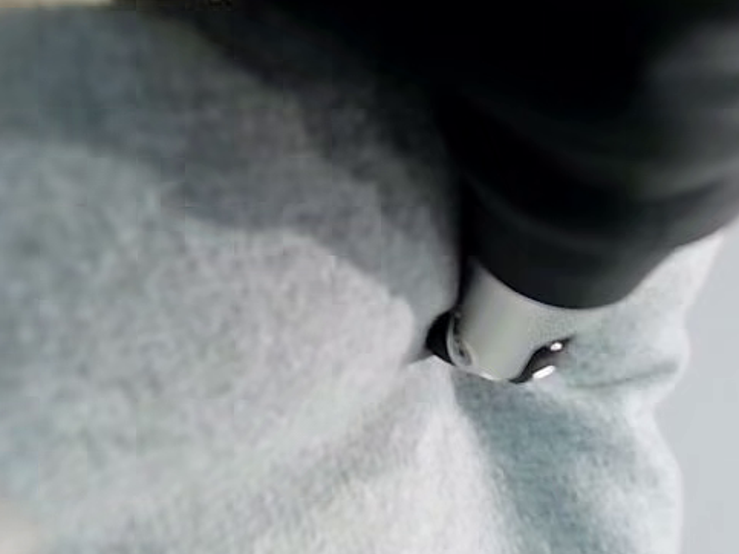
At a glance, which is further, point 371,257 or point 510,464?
point 510,464

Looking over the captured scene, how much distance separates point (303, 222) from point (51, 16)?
0.117 ft

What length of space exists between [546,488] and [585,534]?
0.013 metres

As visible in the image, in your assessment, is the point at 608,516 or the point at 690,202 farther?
the point at 608,516

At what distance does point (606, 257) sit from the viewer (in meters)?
0.073

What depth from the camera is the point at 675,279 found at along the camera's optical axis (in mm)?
100

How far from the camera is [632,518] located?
10.9cm

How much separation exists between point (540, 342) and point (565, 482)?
0.161 ft

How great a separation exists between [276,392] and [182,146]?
3.4 centimetres

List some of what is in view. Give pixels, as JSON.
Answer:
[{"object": "silver digit", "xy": [504, 342]}]

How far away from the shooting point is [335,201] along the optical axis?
69 mm

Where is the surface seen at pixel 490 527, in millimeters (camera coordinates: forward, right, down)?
(102, 26, 54)

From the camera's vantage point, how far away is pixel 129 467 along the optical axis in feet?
0.181

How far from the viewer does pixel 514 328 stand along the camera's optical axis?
0.078m

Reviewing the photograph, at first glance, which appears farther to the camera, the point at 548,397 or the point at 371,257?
the point at 548,397

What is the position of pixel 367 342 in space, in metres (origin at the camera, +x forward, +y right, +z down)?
(0.075, 0.000, 0.010)

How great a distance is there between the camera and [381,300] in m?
0.075

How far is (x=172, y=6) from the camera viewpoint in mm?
57
